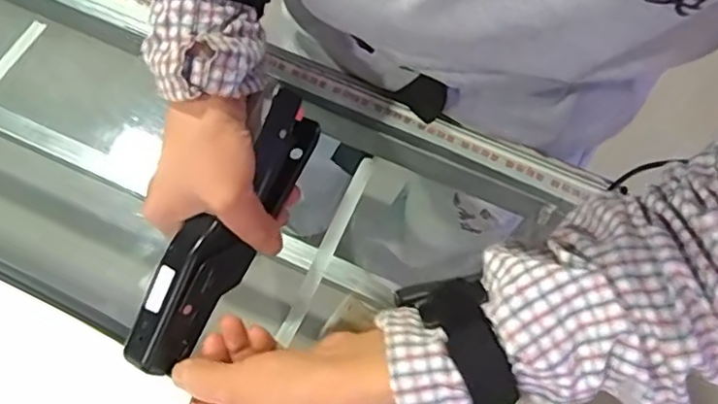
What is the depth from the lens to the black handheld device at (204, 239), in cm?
35.6
